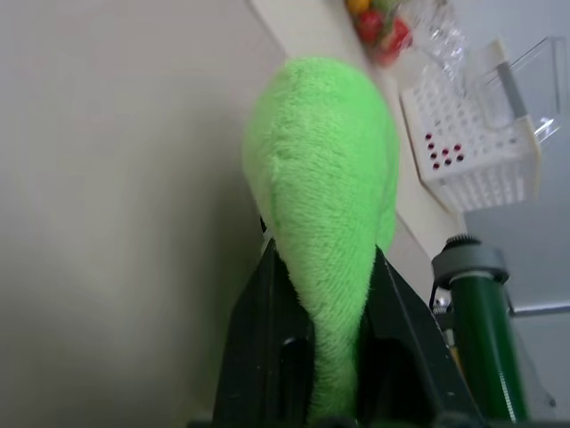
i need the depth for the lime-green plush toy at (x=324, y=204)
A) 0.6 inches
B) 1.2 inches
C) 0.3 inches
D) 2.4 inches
D)
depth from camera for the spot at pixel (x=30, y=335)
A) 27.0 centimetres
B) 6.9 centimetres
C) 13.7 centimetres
B)
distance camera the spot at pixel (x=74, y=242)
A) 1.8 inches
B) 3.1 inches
B)
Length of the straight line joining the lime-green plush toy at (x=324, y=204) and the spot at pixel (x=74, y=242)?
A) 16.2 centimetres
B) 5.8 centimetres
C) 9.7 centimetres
B)
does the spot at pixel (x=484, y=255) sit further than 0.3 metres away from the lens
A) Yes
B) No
B)
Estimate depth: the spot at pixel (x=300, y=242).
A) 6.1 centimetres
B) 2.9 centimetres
A)
